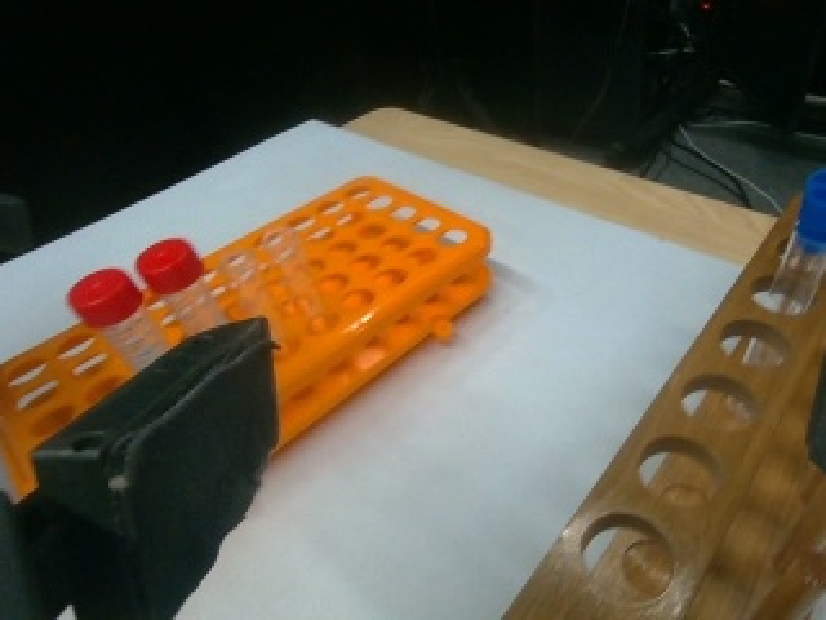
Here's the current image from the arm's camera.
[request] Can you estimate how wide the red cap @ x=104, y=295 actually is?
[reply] approximately 0.7 inches
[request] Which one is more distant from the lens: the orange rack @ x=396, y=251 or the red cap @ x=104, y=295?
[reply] the orange rack
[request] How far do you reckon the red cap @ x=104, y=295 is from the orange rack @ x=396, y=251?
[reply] approximately 6.0 inches
